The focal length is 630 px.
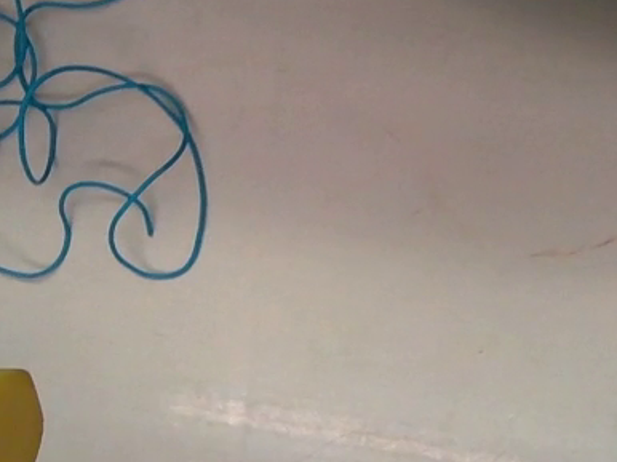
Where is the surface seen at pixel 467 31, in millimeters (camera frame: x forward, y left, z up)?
(201, -53, 66)

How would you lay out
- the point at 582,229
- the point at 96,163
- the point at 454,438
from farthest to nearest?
the point at 96,163
the point at 454,438
the point at 582,229

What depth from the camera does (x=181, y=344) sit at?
0.244 metres

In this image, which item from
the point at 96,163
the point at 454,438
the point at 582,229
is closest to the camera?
the point at 582,229

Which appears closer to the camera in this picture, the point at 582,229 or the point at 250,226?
the point at 582,229

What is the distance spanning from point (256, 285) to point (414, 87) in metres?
0.091

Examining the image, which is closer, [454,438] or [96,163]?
[454,438]

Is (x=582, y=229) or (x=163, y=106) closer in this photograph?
(x=582, y=229)

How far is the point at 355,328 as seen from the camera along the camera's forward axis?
0.225m

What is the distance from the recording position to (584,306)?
0.203m

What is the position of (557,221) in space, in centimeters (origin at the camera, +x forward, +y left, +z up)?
(20.1, -8.1, 0.3)

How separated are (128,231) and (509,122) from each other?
145mm

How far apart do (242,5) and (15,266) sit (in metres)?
0.139

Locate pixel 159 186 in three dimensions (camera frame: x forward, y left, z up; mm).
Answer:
(238, 56, 17)

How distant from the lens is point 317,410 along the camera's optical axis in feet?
0.764

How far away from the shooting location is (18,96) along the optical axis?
0.249m

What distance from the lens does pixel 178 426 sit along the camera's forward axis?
0.249m

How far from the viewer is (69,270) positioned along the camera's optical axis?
9.96 inches

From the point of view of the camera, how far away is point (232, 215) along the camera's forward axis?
23.2 centimetres

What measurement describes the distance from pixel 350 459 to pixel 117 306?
0.105m

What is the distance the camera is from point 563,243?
20.2 centimetres

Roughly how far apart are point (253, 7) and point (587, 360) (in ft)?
0.544
